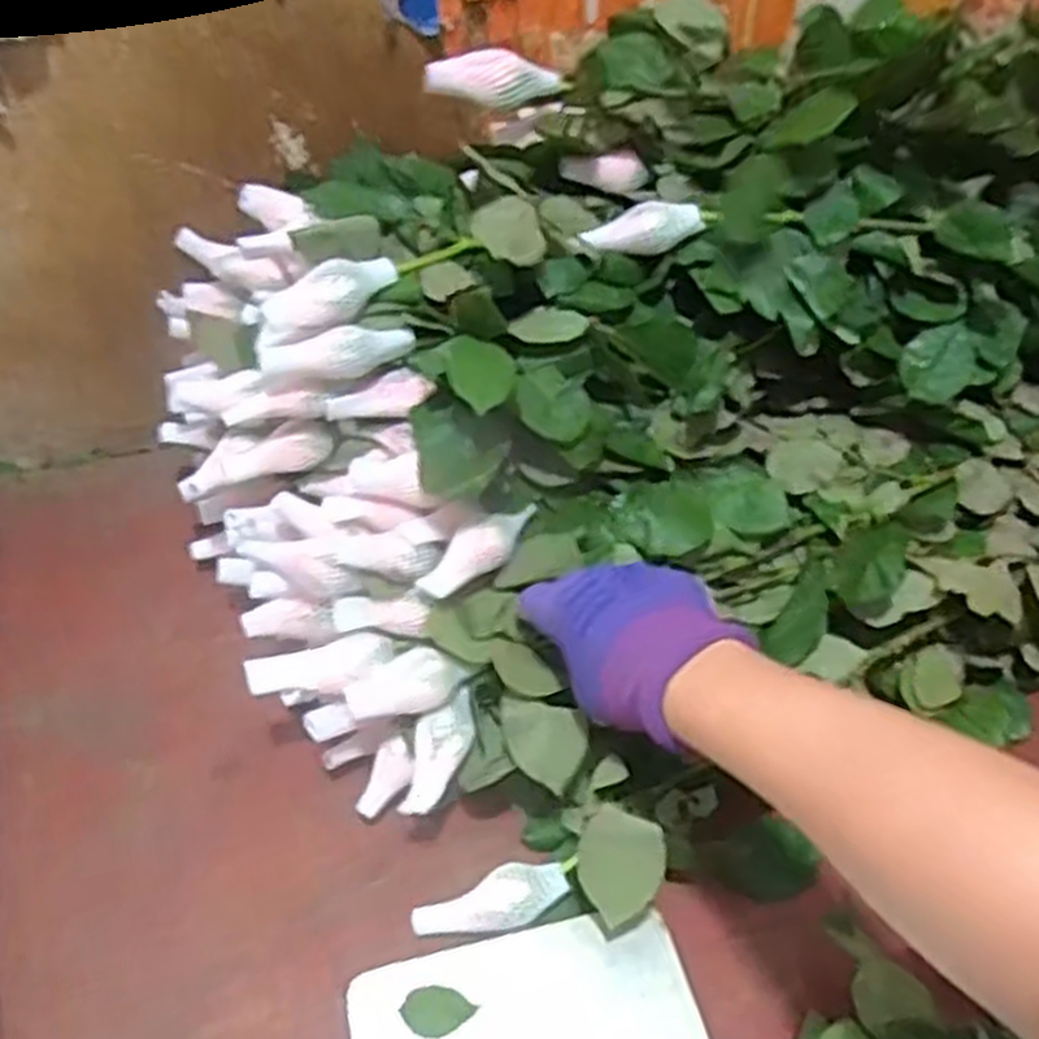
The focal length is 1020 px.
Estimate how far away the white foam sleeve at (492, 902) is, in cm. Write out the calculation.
Edges: (411, 922), (569, 882)
Actual size ≈ 8.9 cm
Apparent size = √((569 − 411)² + (922 − 882)²) = 163 px
Depth = focal length × actual size ÷ apparent size = 1020 × 8.9 ÷ 163 = 55.7 cm
